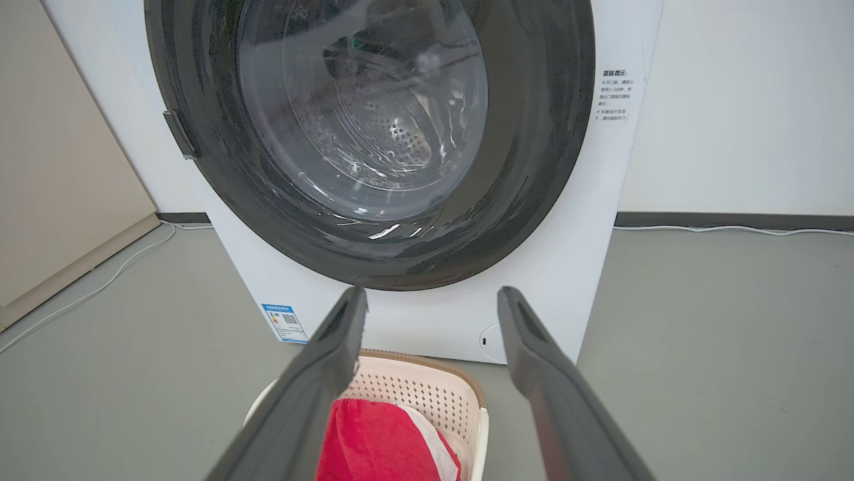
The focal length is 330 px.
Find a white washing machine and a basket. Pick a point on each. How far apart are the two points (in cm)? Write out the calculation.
White washing machine: pixel (404, 129), depth ≈ 42.1 cm
Basket: pixel (401, 379), depth ≈ 52.8 cm
Difference in the image plane ≈ 35.7 cm
Depth difference = 52.8 - 42.1 = 10.7 cm
Total distance = √(difference in the image plane² + depth difference²) = √(35.7² + 10.7²) = 37.3 cm
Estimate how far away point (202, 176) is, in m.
0.487
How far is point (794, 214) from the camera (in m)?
0.929
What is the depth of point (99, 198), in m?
1.203
